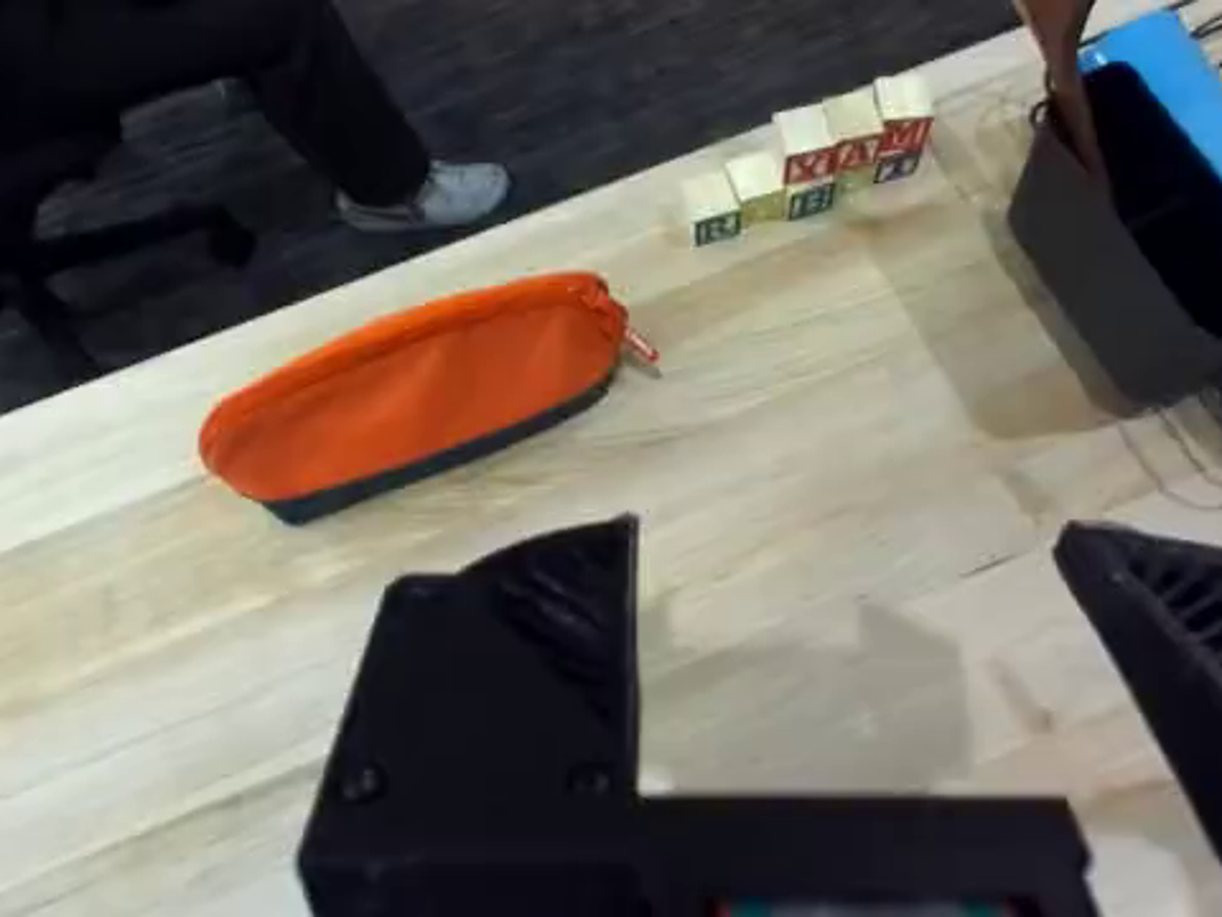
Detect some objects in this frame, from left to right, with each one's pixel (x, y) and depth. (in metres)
- orange pencil case: [426, 390], 0.489 m
- gray shoe: [454, 194], 1.532 m
- wooden letter block: [711, 202], 0.561 m
- wooden letter block: [754, 179], 0.562 m
- wooden letter block: [810, 149], 0.533 m
- wooden letter block: [813, 199], 0.571 m
- wooden letter block: [854, 179], 0.575 m
- wooden letter block: [856, 120], 0.539 m
- wooden letter block: [899, 166], 0.580 m
- wooden letter block: [905, 100], 0.541 m

